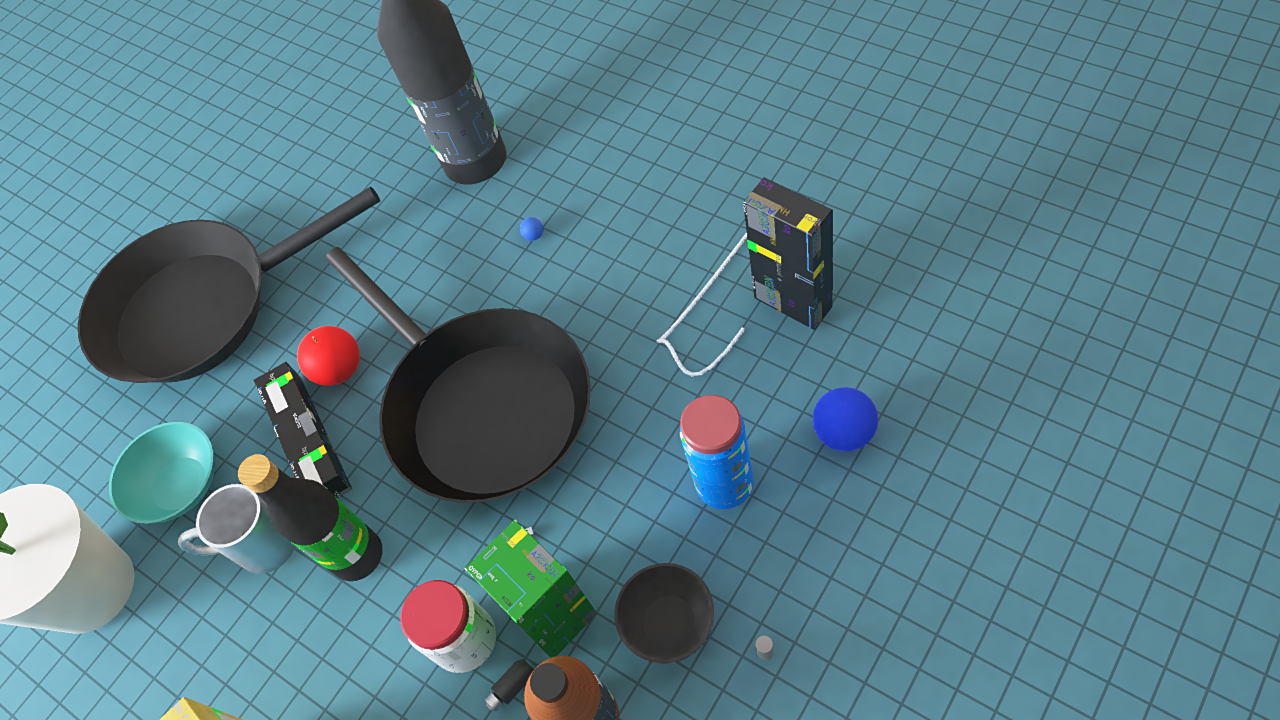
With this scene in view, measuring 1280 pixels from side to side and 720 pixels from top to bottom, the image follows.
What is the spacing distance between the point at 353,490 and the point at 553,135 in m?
0.536

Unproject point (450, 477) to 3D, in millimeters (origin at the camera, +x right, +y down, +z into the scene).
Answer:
(-210, 130, 1141)

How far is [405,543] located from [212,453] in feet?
0.824

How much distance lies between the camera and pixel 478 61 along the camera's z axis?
146.5 centimetres

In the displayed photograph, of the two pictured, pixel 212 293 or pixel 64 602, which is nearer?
pixel 64 602

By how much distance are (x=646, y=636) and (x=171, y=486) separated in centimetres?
58.9

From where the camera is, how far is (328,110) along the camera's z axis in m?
1.465

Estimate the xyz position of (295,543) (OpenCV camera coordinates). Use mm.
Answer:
(-335, 179, 1004)

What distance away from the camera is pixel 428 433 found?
117.3 cm

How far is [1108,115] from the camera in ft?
4.083

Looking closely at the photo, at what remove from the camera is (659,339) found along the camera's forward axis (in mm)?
1185

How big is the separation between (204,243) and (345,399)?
0.328 m

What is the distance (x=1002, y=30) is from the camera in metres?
1.337

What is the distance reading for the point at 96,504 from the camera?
3.946 ft

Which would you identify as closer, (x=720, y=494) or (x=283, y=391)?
(x=720, y=494)

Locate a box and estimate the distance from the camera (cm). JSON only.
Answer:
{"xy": [790, 252], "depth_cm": 106.1}

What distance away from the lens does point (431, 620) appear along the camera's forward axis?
962 millimetres

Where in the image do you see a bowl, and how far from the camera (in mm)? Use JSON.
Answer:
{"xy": [162, 473], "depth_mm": 1204}

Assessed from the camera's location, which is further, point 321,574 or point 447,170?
point 447,170
